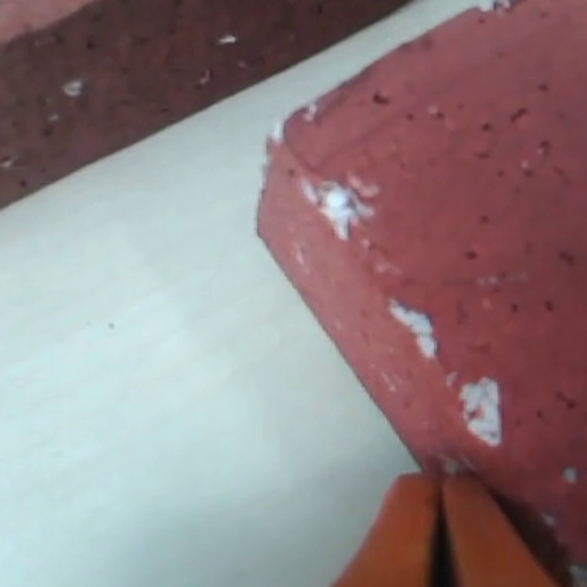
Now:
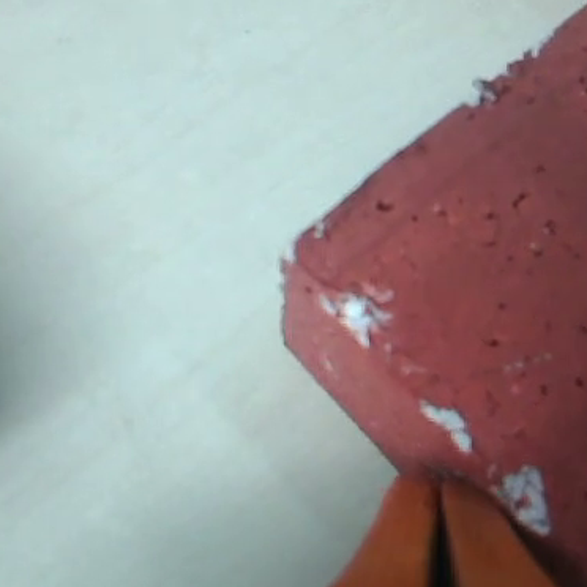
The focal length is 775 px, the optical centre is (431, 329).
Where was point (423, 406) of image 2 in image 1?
moved
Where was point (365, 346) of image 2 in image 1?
moved
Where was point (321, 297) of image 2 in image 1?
moved
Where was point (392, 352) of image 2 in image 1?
moved
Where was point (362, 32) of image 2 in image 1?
out of view
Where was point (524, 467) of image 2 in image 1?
moved
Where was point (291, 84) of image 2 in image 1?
out of view
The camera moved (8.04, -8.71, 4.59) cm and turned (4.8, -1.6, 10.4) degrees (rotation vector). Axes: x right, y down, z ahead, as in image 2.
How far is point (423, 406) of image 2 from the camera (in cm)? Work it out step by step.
In image 1: it moved, so can't triangulate
Depth by eye ≈ 10.3 cm
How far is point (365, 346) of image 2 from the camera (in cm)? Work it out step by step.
In image 1: it moved, so can't triangulate
Depth by eye ≈ 10.5 cm
